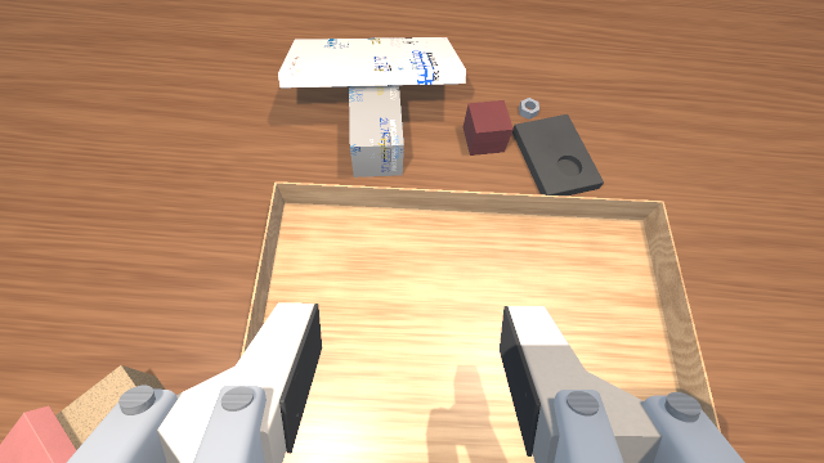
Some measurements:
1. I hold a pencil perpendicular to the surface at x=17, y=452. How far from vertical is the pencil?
29 deg
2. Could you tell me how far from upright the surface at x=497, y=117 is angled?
90 deg
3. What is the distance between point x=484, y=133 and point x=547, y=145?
7 cm
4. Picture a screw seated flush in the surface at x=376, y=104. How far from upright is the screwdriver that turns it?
0 deg
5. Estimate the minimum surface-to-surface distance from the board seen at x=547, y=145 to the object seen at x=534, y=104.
1 cm
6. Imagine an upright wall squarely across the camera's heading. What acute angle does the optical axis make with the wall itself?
26 deg
